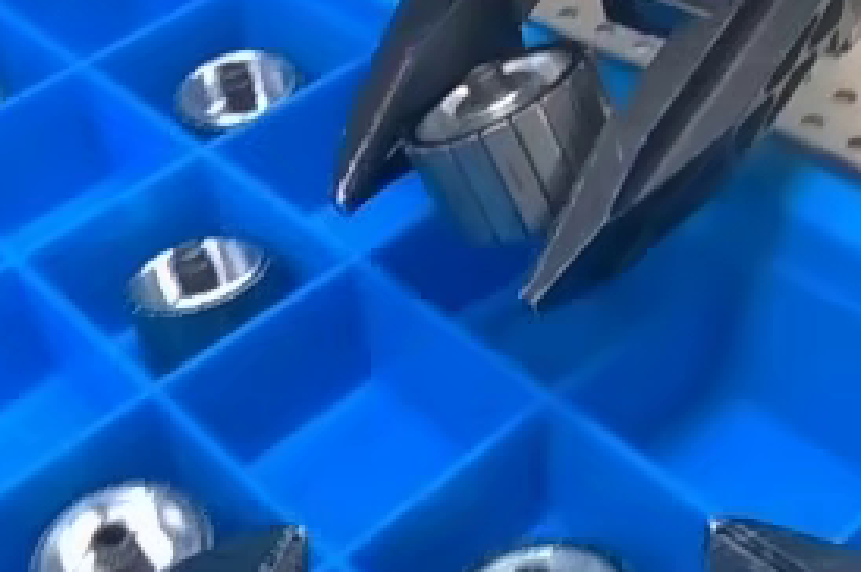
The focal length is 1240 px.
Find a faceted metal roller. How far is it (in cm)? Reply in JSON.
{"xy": [501, 149], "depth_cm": 20.5}
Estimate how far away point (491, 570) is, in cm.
22.4
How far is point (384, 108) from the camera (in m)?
0.218
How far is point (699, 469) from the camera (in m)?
0.248
